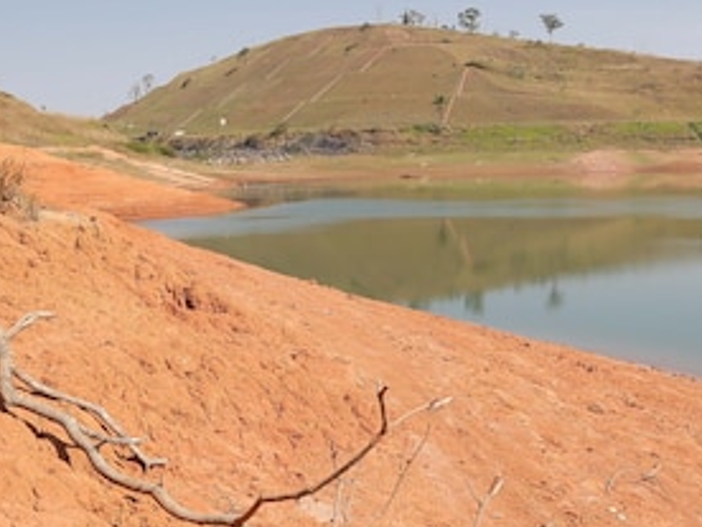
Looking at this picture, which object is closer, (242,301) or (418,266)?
(242,301)

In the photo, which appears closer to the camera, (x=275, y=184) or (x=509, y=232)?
(x=509, y=232)

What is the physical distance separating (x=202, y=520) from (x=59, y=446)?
81 centimetres

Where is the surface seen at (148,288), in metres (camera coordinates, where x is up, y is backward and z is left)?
(-0.18, -6.30, 1.41)

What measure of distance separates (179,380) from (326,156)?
73.5m

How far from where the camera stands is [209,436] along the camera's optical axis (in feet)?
16.3

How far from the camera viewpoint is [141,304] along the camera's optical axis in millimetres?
5999

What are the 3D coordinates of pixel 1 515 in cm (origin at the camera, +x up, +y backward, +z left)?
(-94, -339, 127)

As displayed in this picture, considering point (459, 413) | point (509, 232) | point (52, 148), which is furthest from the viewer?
point (52, 148)

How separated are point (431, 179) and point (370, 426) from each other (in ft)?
193

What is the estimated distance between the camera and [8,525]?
335 centimetres

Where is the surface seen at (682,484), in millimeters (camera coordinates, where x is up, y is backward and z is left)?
(-1889, -6674, -2815)

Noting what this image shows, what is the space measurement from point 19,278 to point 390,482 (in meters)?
2.63

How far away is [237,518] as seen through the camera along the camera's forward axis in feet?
11.1

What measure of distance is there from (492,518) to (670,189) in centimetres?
5186

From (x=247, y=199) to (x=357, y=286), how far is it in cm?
3060

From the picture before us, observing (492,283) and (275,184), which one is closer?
(492,283)

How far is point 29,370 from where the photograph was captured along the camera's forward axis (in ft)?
14.9

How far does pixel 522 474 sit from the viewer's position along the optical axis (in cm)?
642

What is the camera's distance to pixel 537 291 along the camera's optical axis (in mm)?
20427

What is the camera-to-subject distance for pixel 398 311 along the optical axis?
40.9 feet

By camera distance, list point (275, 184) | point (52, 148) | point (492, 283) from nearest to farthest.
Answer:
point (492, 283) < point (52, 148) < point (275, 184)

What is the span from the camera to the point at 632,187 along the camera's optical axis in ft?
183
